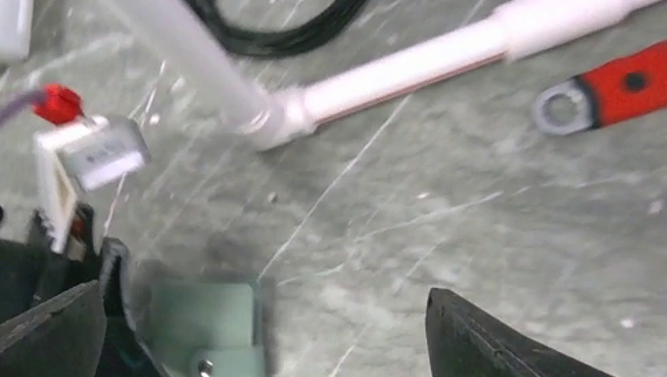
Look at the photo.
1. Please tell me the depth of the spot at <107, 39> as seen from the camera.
about 45.8 centimeters
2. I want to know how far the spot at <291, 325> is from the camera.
about 37.9 centimeters
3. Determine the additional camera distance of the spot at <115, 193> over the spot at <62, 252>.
about 14.5 centimeters
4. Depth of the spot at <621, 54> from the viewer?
about 37.2 centimeters
